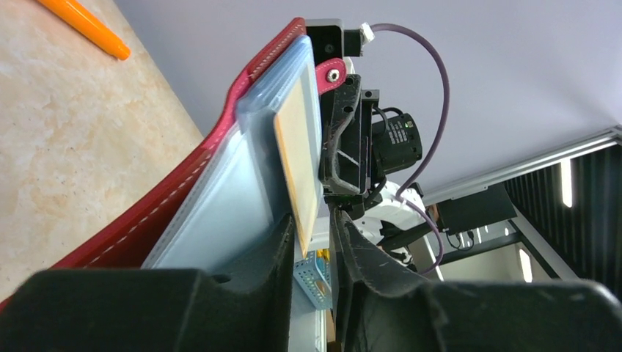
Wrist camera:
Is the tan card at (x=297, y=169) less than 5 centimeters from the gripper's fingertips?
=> yes
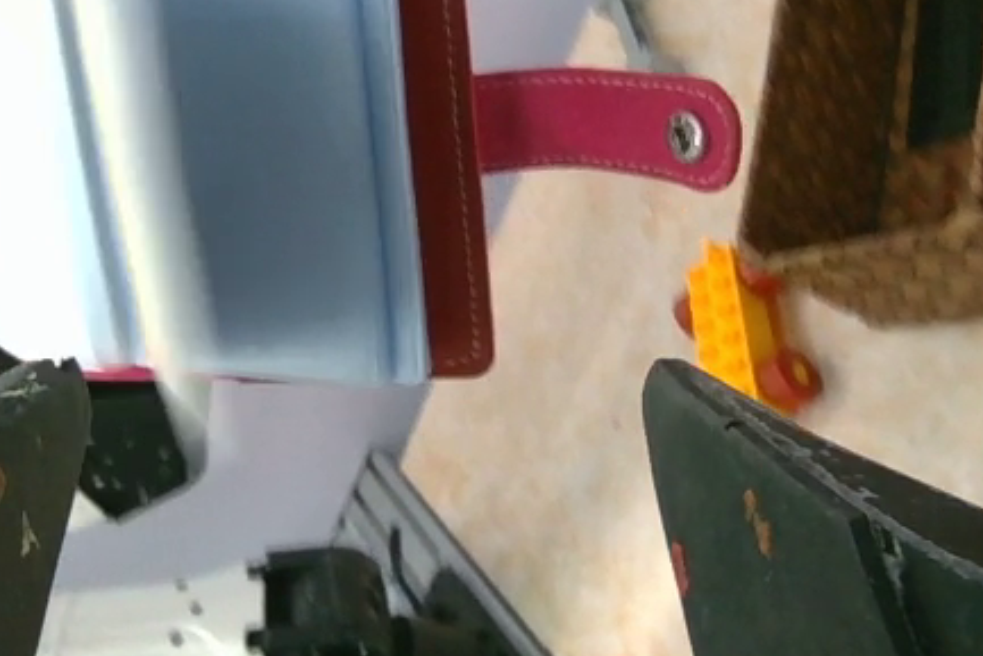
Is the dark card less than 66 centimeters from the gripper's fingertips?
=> yes
